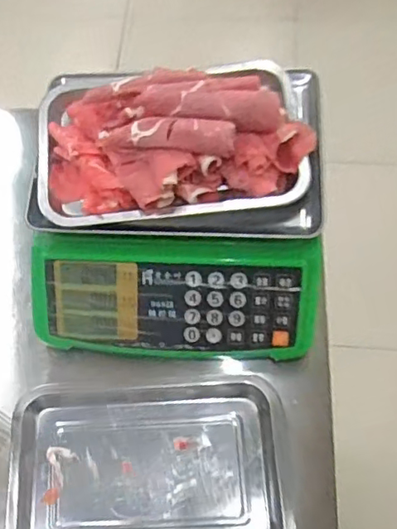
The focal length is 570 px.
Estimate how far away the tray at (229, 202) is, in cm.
64.4
